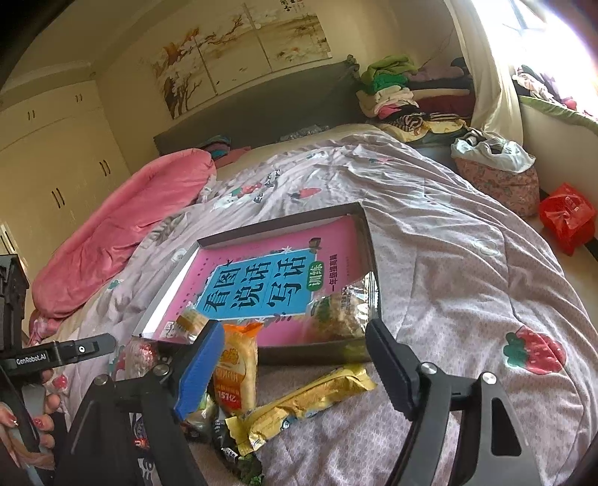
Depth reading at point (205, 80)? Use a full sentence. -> In camera coordinates, point (205, 80) has a depth of 65.7 in.
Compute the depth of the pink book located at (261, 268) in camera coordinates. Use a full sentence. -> The image puts the pink book located at (261, 268) at a depth of 12.4 in.
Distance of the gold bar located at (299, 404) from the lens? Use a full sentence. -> From the viewpoint of this photo, the gold bar located at (299, 404) is 5.4 in away.
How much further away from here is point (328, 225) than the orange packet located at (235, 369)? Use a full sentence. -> Point (328, 225) is more remote from the camera than the orange packet located at (235, 369) by 7.4 in.
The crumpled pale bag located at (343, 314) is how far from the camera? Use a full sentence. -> The crumpled pale bag located at (343, 314) lies at roughly 6.5 in from the camera.
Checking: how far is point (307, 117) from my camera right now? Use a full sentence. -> The estimated depth of point (307, 117) from the camera is 68.5 in.
